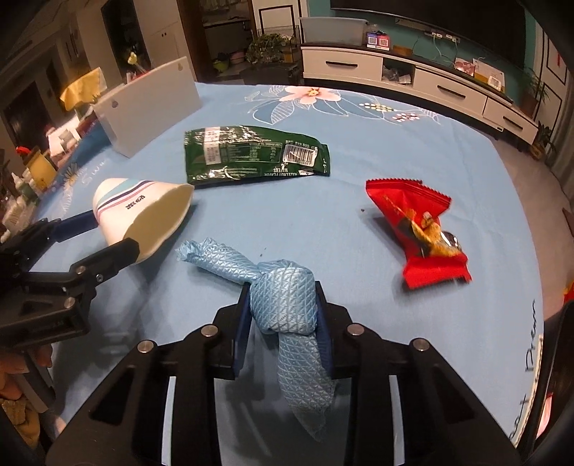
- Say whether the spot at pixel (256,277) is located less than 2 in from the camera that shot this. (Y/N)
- N.
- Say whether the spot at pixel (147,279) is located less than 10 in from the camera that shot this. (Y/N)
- Y.
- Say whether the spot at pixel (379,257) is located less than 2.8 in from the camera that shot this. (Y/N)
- N.
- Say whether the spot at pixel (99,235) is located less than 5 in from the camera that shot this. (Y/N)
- N.
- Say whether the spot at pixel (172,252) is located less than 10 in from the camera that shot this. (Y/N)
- Y.
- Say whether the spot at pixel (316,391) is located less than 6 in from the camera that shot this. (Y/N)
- Y.
